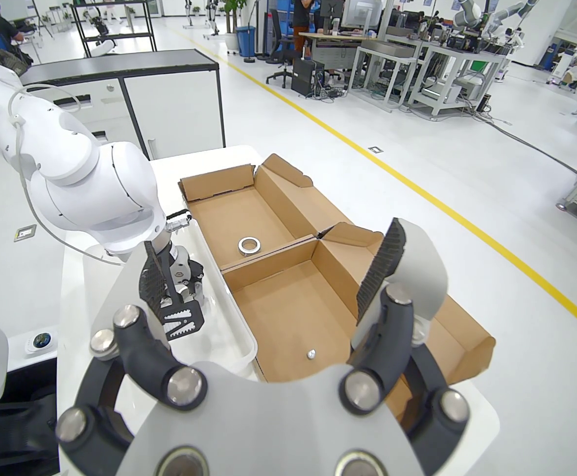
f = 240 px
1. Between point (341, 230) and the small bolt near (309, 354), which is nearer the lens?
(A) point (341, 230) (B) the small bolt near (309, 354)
(B)
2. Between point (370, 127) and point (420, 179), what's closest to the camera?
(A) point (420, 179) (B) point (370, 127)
(A)
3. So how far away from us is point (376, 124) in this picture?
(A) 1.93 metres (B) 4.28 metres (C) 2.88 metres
(C)
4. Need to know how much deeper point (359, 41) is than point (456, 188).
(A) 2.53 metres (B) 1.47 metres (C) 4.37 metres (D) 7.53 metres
(B)
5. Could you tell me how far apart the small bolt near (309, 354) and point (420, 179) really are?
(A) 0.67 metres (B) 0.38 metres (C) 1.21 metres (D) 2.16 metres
(D)
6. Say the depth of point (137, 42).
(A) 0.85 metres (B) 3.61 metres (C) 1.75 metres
(B)
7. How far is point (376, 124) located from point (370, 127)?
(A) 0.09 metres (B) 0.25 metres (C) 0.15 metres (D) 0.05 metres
(C)
